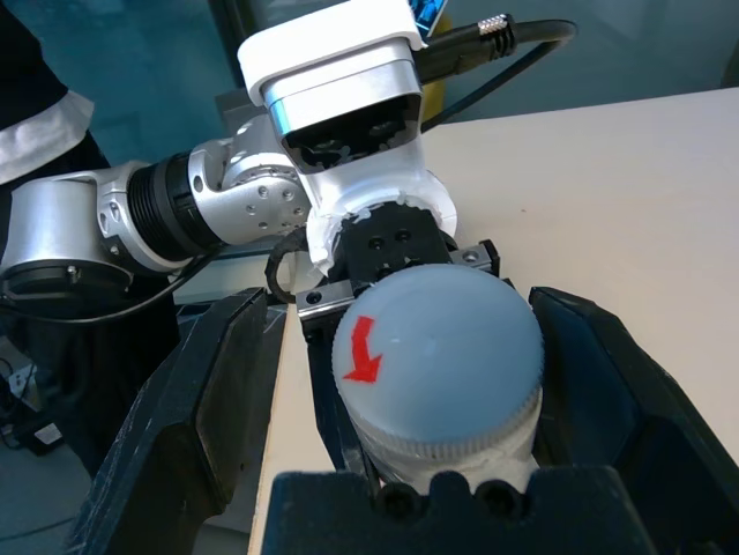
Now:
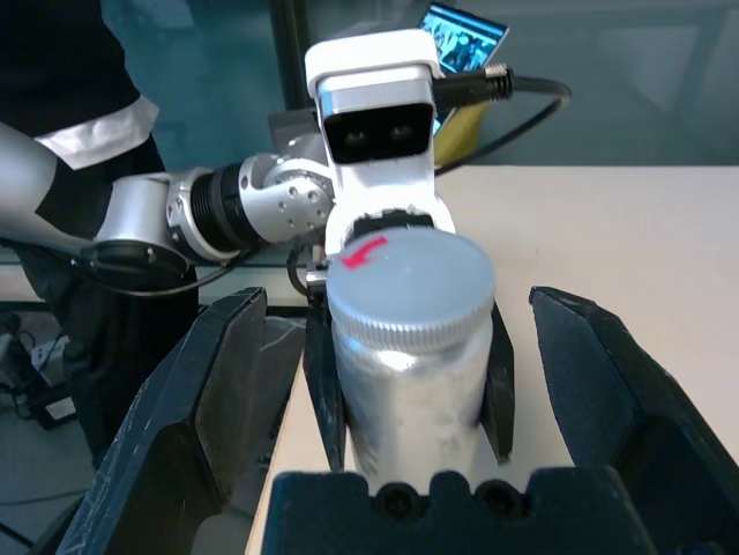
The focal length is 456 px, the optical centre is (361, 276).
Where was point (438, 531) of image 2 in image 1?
on the gripper
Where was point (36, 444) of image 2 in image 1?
[29, 472]
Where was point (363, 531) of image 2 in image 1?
on the gripper
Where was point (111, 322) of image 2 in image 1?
[79, 341]
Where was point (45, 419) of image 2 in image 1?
[36, 445]
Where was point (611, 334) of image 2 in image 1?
on the gripper
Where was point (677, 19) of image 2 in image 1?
out of view
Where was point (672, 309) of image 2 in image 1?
[675, 256]
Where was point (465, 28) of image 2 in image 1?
out of view
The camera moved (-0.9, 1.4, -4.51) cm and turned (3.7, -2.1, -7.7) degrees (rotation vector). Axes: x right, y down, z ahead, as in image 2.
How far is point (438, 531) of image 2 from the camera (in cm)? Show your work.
In image 1: it moves with the camera, so can't triangulate
Depth by eye ~ 5.5 cm
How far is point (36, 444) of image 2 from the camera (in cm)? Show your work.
In image 1: (29, 472)
Lens distortion: small
With the camera's turn undone = (29, 472) rotated by (-3.7, 2.1, 7.7) degrees = (21, 456)
Shift in x = 21 - 36 = -15 px
Pixels from centre = 21 - 361 = -340 px
Depth = (focal length * move right - pixels from centre * move ahead) / shift = (456 * (-0.9) - (-340) * (-4.51)) / (-15) = (-410.4 - 1533.4) / (-15) = -1943.8 / (-15) = 129.6 cm
